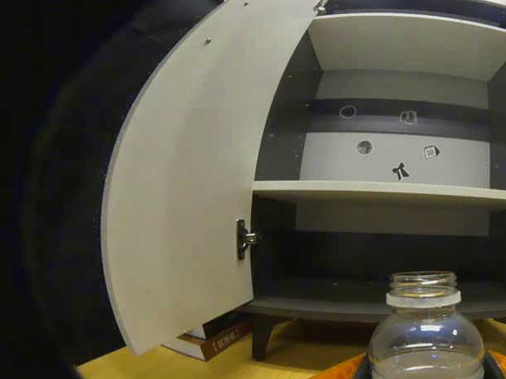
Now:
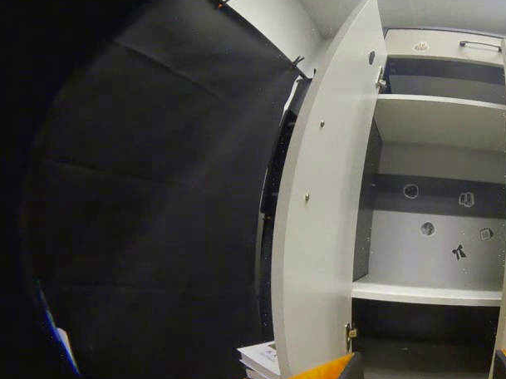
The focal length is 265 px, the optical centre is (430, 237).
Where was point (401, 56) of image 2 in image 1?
out of view
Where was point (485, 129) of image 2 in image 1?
[426, 43]
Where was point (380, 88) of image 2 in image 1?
[318, 12]
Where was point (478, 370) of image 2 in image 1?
hidden
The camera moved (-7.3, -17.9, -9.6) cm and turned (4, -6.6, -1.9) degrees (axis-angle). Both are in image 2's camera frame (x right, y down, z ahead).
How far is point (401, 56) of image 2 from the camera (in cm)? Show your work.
Same point in image 1: out of view, so can't triangulate
Depth ~ 48.8 cm
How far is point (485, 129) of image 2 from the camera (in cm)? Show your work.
Same point in image 1: (426, 43)
Lens distortion: too large to triangulate
Depth ~ 59.5 cm
